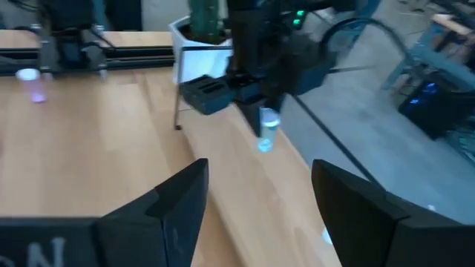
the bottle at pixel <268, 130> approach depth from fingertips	0.202 metres.
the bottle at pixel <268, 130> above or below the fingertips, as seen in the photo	Above.
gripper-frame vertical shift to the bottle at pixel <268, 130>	0.055 metres down.
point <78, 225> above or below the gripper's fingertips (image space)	Below.
